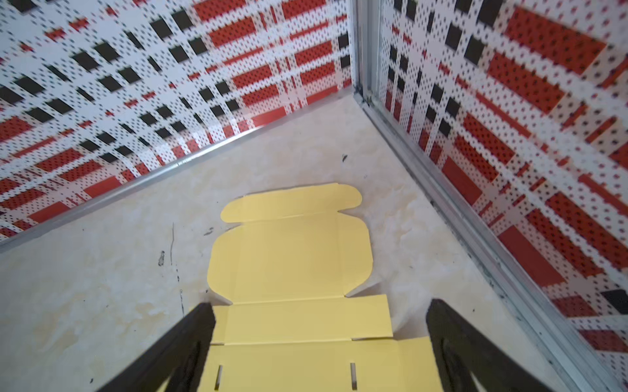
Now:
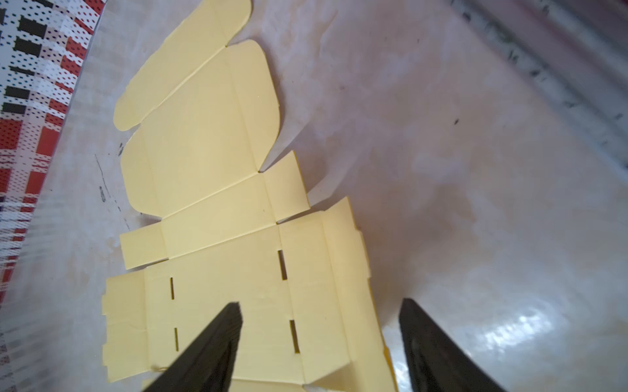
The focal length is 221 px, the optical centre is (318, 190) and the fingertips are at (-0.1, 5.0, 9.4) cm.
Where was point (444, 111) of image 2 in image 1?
[467, 303]
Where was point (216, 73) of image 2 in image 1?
[326, 222]
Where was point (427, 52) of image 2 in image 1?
[458, 269]
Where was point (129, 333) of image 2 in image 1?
out of view
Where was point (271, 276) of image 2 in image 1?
[340, 384]
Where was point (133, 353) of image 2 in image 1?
out of view
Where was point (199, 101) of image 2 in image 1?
[306, 232]
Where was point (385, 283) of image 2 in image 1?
out of view
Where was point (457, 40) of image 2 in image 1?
[472, 271]
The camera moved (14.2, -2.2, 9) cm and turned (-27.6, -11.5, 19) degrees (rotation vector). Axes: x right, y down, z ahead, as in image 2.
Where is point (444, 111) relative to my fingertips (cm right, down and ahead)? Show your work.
Match in image 1: (467, 303)
Lens distortion: small
With the camera's turn undone = (467, 303) rotated by (27.6, 11.5, -19) degrees = (543, 132)
Shift in x = 543 - 444 = 99 px
Pixels from centre = 543 - 318 = 225 px
Depth = (focal length × move right - pixels from centre × move ahead) / shift = (221 × 14.2 - 225 × 9) / 99 = (3138.2 - 2025) / 99 = 1113.2 / 99 = 11.2 cm
Right of the camera ≈ 6.4 cm
Down from the camera ≈ -3.8 cm
From the fingertips = (right, down, depth) - fingertips = (6.4, -3.8, 11.2) - (-0.1, 5.0, 9.4) = (6.5, -8.8, 1.8) cm
Between the fingers? no
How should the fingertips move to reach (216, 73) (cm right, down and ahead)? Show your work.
Match in image 1: (326, 222)
Lens distortion: small
With the camera's turn undone = (326, 222) rotated by (27.6, 11.5, -19) degrees = (365, 100)
Shift in x = 365 - 216 = 149 px
Pixels from centre = 365 - 318 = 47 px
Depth = (focal length × move right - pixels from centre × move ahead) / shift = (221 × 14.2 - 47 × 9) / 149 = (3138.2 - 423) / 149 = 2715.2 / 149 = 18.2 cm
Right of the camera ≈ -8.5 cm
Down from the camera ≈ -9.1 cm
From the fingertips = (right, down, depth) - fingertips = (-8.5, -9.1, 18.2) - (-0.1, 5.0, 9.4) = (-8.4, -14.1, 8.8) cm
Between the fingers? no
